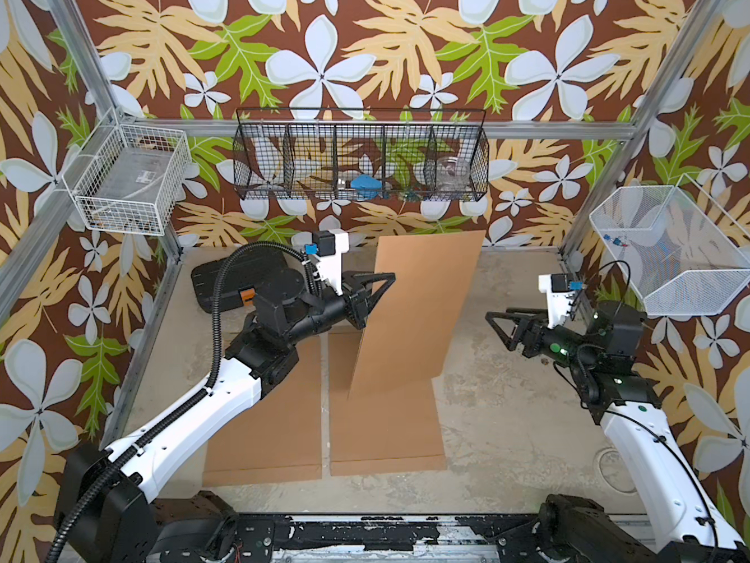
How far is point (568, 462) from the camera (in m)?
0.847
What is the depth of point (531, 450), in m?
0.867
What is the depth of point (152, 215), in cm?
79.2
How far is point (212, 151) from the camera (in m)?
1.017
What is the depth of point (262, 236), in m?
1.247
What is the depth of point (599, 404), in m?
0.571
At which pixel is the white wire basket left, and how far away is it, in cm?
(149, 171), 88.7 cm
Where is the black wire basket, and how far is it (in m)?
(372, 155), 1.011 m
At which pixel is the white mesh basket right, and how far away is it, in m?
(667, 239), 0.871 m
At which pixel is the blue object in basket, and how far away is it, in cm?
(367, 187), 95.8 cm
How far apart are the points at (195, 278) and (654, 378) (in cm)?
112.5
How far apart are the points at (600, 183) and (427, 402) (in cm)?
73.0
